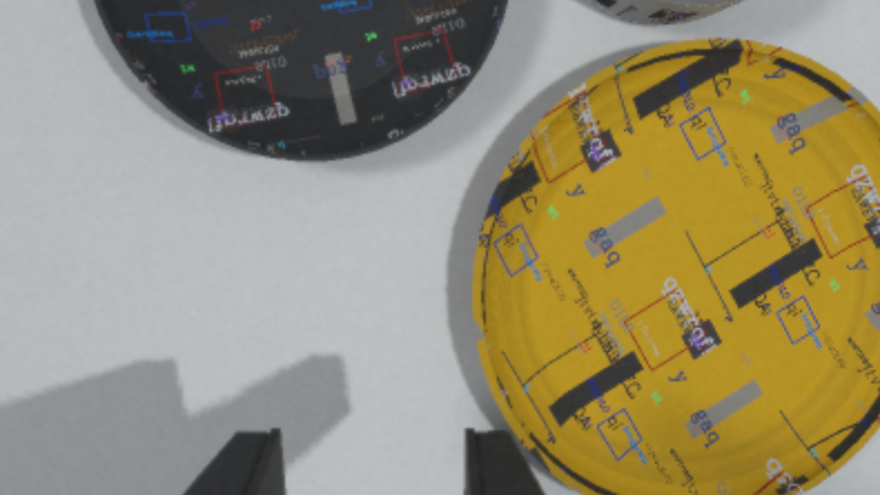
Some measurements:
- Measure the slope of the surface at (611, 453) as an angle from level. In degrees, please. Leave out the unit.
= 23
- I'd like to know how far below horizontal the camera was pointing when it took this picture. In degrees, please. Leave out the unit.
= 81
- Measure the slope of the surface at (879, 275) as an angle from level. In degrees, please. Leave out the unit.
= 25
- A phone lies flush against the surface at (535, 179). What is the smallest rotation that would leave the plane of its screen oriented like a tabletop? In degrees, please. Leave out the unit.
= 27
